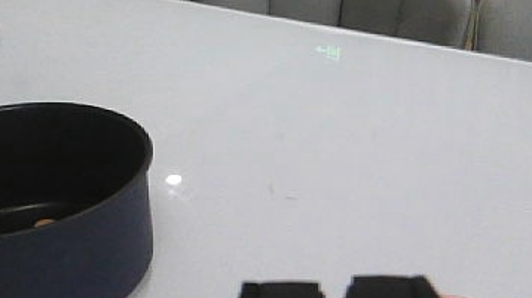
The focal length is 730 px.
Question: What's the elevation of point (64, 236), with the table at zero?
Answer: 7.7 centimeters

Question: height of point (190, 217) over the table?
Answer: 0.0 centimeters

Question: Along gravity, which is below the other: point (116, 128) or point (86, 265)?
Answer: point (86, 265)

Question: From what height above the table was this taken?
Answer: 31.3 centimeters

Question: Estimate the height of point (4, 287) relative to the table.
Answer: 5.1 centimeters

